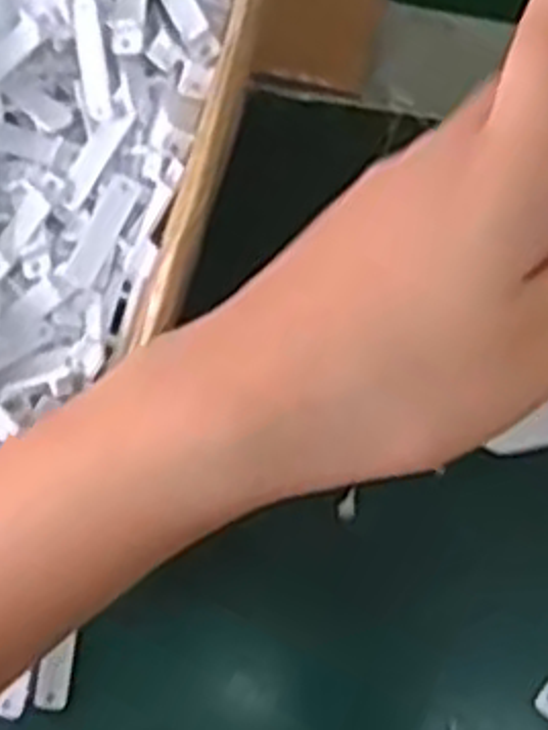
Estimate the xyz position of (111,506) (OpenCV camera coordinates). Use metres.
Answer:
(-0.033, 0.029, 0.247)

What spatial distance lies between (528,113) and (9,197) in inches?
7.06

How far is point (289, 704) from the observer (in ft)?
1.251

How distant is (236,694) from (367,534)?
66 mm

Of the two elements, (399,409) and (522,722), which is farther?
(522,722)

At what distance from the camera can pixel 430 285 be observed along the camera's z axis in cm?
24.7

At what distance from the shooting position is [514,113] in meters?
0.268

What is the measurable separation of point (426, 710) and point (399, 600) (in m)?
0.035

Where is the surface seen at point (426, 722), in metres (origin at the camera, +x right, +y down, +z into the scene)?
(0.048, 0.112, 0.376)

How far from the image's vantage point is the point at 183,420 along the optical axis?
0.803ft

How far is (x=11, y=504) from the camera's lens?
248mm

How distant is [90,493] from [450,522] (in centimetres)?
17.4

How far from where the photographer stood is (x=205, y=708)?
38.2cm

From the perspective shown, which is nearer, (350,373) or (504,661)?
(350,373)

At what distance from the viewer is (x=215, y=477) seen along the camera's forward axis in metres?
0.248

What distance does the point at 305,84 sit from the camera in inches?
16.58

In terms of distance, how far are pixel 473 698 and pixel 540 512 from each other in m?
0.063

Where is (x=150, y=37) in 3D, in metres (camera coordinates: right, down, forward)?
(-0.038, -0.100, 0.366)

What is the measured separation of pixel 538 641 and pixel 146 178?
190mm

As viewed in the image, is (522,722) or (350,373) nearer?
(350,373)

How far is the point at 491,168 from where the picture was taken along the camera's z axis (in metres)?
0.260
